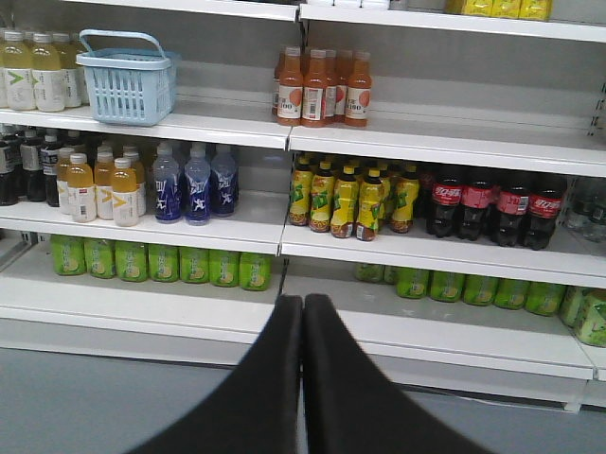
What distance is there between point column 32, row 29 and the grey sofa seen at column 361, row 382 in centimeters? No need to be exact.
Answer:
Not in frame.
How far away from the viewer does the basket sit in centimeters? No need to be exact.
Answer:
109 centimetres.
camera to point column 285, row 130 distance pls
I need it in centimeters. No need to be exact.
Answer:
121 centimetres.
